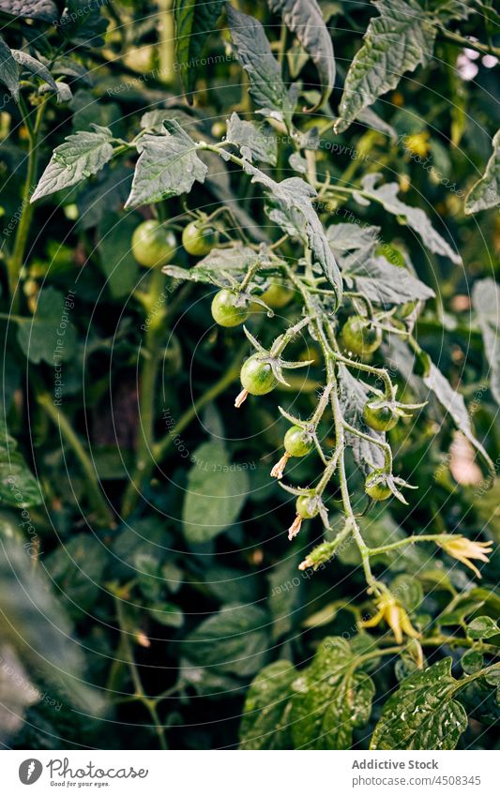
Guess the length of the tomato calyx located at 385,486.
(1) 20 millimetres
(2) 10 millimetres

1

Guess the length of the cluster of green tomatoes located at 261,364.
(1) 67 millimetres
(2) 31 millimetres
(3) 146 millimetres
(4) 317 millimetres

3

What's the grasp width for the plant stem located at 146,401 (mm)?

9 millimetres

